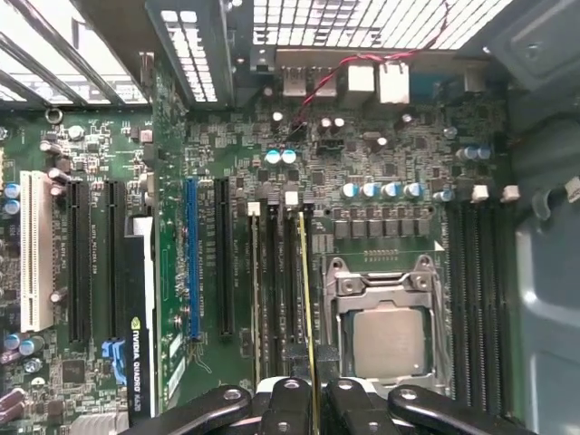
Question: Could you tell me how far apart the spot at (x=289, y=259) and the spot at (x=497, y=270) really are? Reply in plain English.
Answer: The distance from the spot at (x=289, y=259) to the spot at (x=497, y=270) is 13.5 cm.

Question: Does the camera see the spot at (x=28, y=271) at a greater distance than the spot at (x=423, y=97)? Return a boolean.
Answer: false

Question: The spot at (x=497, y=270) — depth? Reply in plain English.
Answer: The distance between the lens and the spot at (x=497, y=270) is 22.9 cm.

